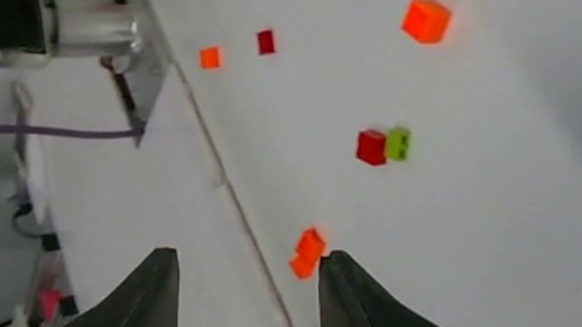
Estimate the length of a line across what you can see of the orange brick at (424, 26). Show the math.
Physical size ≈ 2.2 cm
Edge pixels: (419, 42), (435, 0)
Size in pixels = √((435 − 419)² + (42 − 0)²) = 45 px
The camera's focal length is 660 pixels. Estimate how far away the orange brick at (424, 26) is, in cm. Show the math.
Distance from the camera = focal length × physical size ÷ size in pixels = 660 × 2.2 ÷ 45 = 32.3 cm
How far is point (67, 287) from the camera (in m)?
1.002
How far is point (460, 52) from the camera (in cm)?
31.2
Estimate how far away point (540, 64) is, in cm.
27.6
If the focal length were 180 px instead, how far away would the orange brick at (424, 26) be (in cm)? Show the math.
Distance from the camera = focal length × physical size ÷ size in pixels = 180 × 2.2 ÷ 45 = 8.8 cm
